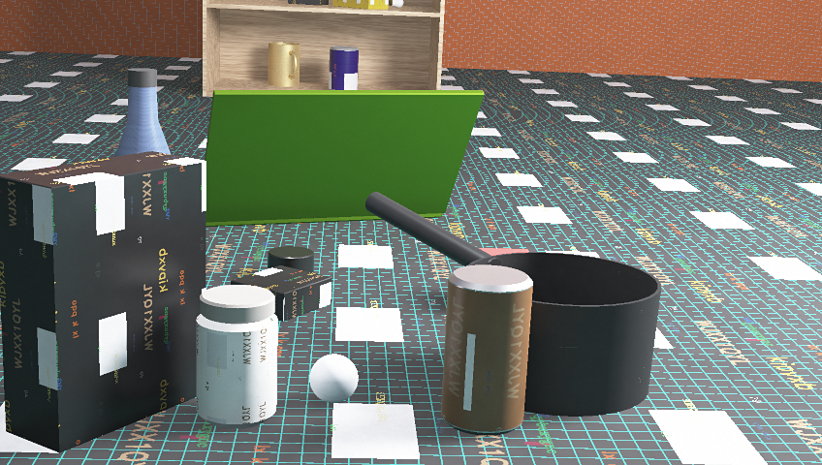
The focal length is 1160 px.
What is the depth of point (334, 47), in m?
2.914
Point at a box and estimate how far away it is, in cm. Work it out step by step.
Pixel: (100, 294)
Edges: (103, 159), (103, 434)
Apparent span = 434 - 159 = 275 px
Real span ~ 20.8 cm
Depth = focal length * real span / apparent span = 1160 * 20.8 / 275 = 87.7 cm
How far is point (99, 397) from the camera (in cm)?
86.0
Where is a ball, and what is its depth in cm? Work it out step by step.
Pixel: (333, 378)
Edges: (310, 378), (357, 378)
Apparent span = 357 - 310 = 47 px
Real span ~ 3.8 cm
Depth = focal length * real span / apparent span = 1160 * 3.8 / 47 = 93.8 cm
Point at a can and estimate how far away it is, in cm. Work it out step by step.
Pixel: (486, 349)
Edges: (481, 434), (491, 266)
Apparent span = sqrt((491 - 481)**2 + (434 - 266)**2) = 168 px
Real span ~ 13.1 cm
Depth = focal length * real span / apparent span = 1160 * 13.1 / 168 = 90.5 cm
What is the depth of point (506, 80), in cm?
345.7
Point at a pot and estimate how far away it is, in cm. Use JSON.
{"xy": [566, 338], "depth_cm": 92.9}
